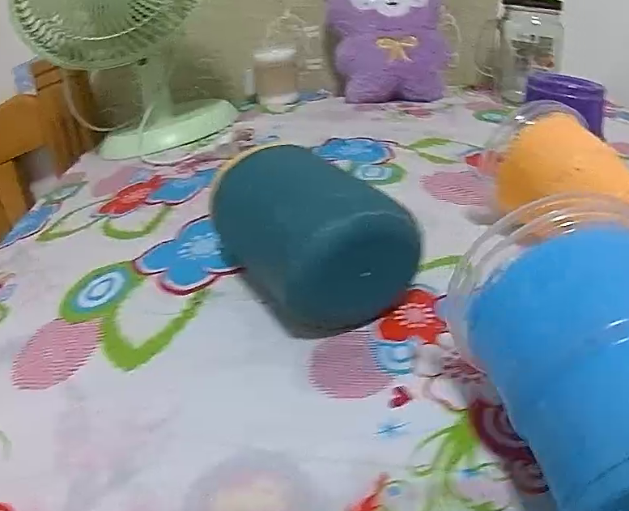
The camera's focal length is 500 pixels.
Query: depth from camera for point column 325, row 0
Answer in centimetres. Leave out the unit.
Result: 61.4
Query: Tell me the distance from the viewpoint to point column 588, row 330. Answer in centimetres. Leave out the unit.
Result: 10.5
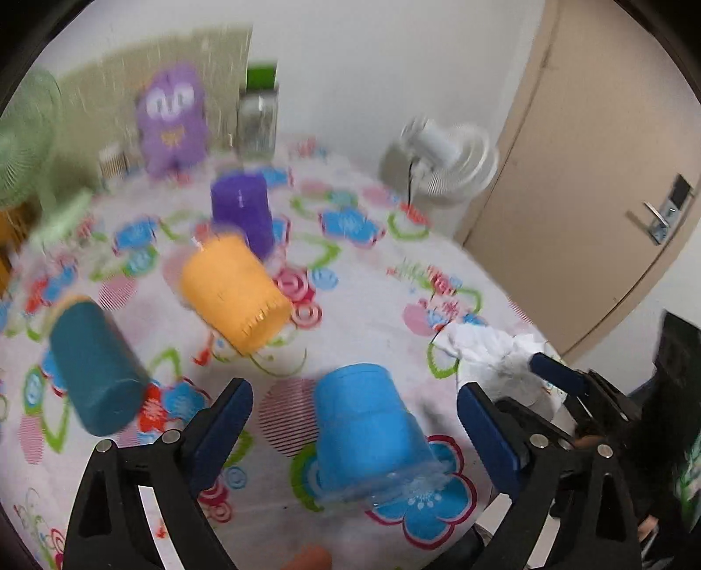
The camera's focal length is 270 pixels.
Query: depth from camera for point column 242, row 286
Answer in centimetres. Leave out the unit.
Result: 17.1
Query: Tell me the distance from the viewpoint to point column 489, row 254. Answer in centimetres. Leave out the unit.
Result: 119.1
